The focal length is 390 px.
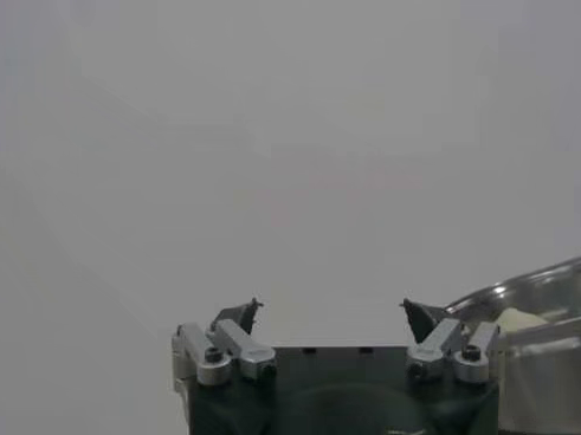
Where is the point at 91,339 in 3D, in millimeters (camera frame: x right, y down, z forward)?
(-285, 176, 568)

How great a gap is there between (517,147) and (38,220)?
86.0 centimetres

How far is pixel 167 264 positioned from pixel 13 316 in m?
0.216

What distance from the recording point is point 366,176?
68.5 cm

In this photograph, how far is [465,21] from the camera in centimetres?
79.4

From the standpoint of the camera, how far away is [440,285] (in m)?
0.674

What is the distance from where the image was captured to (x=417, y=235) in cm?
68.5

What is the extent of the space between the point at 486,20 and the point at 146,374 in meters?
0.928

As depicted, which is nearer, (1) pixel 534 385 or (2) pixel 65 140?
(1) pixel 534 385

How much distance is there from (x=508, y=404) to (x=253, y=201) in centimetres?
46.3

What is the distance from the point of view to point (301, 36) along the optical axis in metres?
0.716

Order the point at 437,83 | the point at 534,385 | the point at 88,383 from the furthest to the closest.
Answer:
the point at 437,83
the point at 88,383
the point at 534,385

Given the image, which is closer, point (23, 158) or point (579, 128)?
point (23, 158)

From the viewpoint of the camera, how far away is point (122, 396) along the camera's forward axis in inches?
22.03

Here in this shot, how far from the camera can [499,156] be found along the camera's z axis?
0.752 metres

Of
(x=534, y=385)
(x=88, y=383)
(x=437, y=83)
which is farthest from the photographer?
(x=437, y=83)

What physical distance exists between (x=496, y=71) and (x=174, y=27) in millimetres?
634

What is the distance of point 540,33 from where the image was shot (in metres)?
0.838

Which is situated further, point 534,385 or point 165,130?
point 165,130

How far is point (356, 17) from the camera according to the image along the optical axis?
0.747m

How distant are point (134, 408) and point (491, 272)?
0.631 m

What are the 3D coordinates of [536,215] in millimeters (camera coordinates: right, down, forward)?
(484, -4, 740)

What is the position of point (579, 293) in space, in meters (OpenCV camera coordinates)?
(0.348, 0.092, 0.449)
